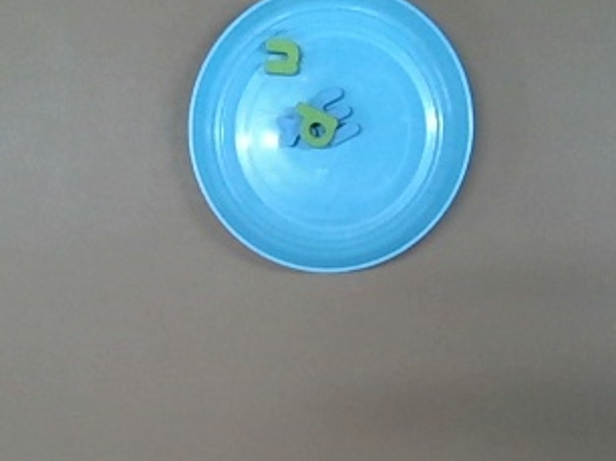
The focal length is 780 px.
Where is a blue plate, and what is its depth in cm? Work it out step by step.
Position in the image: (409, 172)
Edges: (188, 126), (474, 126)
Size in pixels = 474 - 188 = 286 px
Actual size ~ 20.0 cm
Depth = focal length * actual size / size in pixels = 780 * 20.0 / 286 = 54.5 cm
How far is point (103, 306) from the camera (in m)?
0.601
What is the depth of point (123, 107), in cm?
57.4
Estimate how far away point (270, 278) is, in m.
0.590
